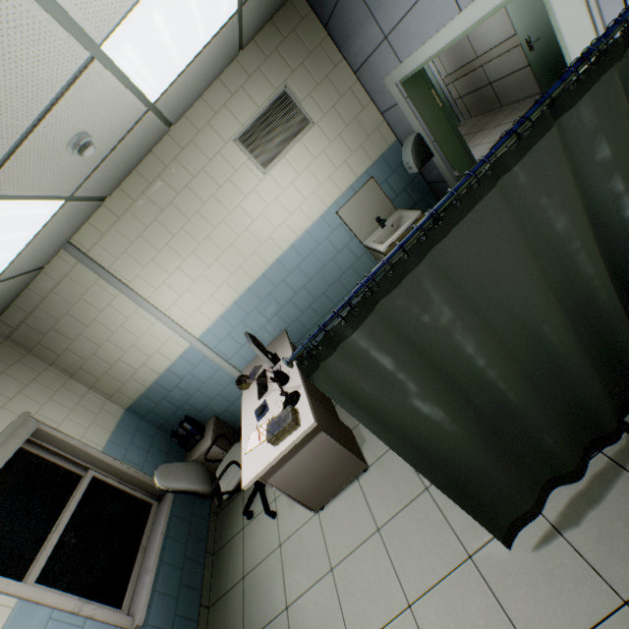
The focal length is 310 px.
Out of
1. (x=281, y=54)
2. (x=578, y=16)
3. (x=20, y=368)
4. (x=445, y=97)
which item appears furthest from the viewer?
(x=445, y=97)

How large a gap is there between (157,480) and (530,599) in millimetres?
2909

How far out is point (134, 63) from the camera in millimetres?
1862

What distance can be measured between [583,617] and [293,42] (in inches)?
187

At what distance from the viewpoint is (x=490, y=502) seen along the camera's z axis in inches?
62.6

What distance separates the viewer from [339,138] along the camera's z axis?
3.56 meters

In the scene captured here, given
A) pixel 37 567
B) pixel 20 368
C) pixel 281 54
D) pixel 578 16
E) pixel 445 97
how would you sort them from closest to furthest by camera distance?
1. pixel 578 16
2. pixel 37 567
3. pixel 281 54
4. pixel 20 368
5. pixel 445 97

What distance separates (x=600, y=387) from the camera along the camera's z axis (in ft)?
5.09

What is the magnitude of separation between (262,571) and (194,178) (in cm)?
398

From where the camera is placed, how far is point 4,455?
269cm

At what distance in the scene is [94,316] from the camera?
3.66 m

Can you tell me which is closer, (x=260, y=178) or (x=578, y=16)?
(x=578, y=16)

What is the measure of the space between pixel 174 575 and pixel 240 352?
93.0 inches

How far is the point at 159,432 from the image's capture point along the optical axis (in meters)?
4.29

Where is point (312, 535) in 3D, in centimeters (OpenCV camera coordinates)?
(-2, 198, 283)

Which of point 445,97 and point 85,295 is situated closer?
point 85,295

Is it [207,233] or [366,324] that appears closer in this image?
[366,324]

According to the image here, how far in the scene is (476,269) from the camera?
1160 mm

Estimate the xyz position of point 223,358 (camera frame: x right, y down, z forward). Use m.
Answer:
(-1.20, 0.58, 4.16)

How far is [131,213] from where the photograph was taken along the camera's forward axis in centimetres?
339

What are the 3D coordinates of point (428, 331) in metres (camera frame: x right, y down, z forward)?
(0.43, 0.06, 1.18)

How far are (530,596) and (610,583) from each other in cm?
38

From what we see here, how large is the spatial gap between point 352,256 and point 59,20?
10.5 ft
